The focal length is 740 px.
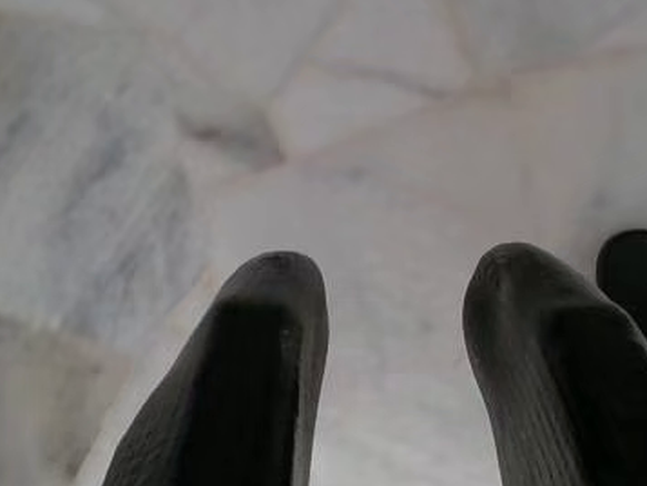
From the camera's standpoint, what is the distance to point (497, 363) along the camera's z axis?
86 mm

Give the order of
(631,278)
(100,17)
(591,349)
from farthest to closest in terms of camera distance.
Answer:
(100,17) > (631,278) > (591,349)

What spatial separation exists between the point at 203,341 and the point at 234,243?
686 millimetres

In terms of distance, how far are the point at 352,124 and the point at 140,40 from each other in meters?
0.26

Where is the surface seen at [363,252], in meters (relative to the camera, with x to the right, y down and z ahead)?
(0.039, 0.009, 0.716)

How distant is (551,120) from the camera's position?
0.67 metres

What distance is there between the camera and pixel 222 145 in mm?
761

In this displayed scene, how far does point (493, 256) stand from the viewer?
99mm

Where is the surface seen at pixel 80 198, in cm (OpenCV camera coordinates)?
(-26.6, -4.9, 81.5)

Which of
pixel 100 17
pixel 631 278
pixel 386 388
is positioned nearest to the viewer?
pixel 631 278

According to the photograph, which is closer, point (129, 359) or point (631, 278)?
point (631, 278)

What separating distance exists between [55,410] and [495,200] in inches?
21.00

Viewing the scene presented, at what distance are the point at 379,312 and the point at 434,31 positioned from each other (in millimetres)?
274

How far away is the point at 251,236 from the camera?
75.0 cm

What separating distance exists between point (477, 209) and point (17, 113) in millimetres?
531

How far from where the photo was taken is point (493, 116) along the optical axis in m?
0.68

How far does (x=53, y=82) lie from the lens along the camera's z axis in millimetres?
830

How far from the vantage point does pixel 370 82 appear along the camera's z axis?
2.350 ft

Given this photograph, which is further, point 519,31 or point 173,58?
point 173,58

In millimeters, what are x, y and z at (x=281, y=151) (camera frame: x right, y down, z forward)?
(-42, -92, 741)

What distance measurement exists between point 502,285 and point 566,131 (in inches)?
24.45

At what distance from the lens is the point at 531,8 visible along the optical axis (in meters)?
0.68

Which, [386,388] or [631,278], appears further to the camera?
[386,388]
